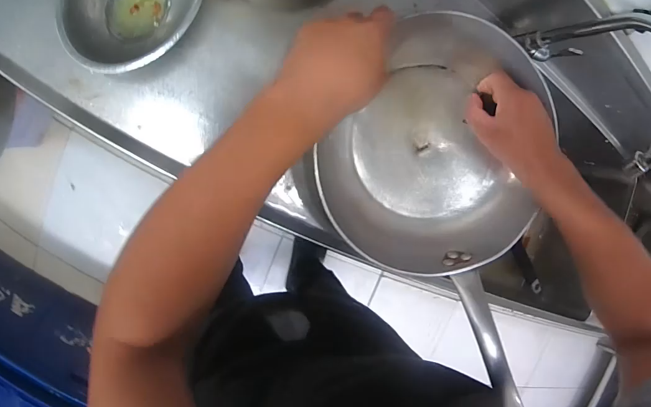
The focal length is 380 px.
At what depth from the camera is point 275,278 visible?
1.30 metres

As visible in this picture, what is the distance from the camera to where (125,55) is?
1.066 ft

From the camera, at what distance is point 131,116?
349 mm

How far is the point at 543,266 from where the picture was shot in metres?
0.85

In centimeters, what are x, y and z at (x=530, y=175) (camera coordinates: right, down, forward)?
(20.6, -2.6, 34.7)

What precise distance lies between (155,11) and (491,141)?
38.6 cm

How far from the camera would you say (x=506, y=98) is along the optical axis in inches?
14.34

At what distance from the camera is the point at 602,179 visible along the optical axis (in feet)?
2.37

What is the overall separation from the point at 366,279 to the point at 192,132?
1124 mm

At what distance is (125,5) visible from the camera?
1.046ft

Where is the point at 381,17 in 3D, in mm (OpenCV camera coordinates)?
(46, -172, 324)

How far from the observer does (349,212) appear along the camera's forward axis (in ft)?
1.37

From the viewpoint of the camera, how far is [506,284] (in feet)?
2.64

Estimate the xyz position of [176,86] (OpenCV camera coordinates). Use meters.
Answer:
(-0.158, -0.111, 0.358)

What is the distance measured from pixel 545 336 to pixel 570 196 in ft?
6.07

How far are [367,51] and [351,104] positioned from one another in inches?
1.86

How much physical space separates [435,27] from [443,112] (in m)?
0.11

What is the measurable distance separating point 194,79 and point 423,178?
0.29 m
